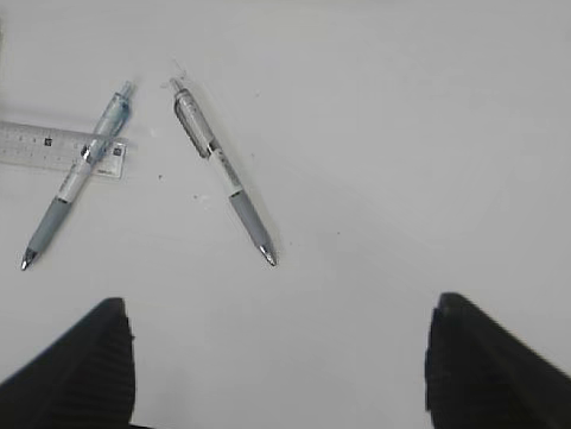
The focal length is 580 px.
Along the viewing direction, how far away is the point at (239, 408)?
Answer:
39.7 centimetres.
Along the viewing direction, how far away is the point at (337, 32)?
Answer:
40.9 centimetres.
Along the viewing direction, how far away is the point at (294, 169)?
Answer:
40.5 centimetres.
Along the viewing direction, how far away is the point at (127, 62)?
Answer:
42.0 centimetres.
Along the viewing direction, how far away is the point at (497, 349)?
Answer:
9.5 centimetres.
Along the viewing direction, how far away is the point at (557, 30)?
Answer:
39.5 centimetres.
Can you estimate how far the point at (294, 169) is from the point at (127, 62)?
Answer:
14.5 centimetres.
